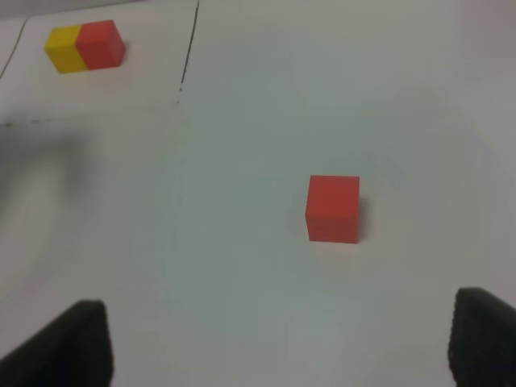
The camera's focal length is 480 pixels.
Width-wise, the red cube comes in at four centimetres.
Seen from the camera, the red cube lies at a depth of thirty-seven centimetres.
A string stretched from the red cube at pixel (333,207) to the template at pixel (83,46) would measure thirty-eight centimetres.
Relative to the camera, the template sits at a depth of fifty-eight centimetres.
